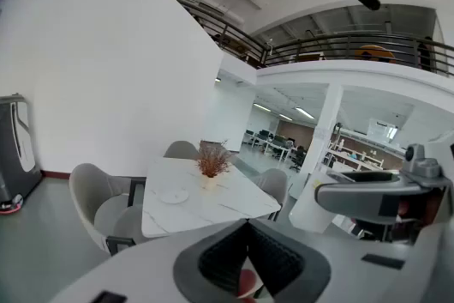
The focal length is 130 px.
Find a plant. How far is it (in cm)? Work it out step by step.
Location: (213, 161)
Opposite edges: (198, 159), (229, 159)
Size in the image = 229 - 198 = 31 px
Physical size ≈ 16.4 cm
Depth = focal length × physical size / size in the image = 130 × 16.4 / 31 = 68.8 cm
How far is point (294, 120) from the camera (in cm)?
567.0
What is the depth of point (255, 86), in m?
4.180
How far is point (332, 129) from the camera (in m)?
2.159
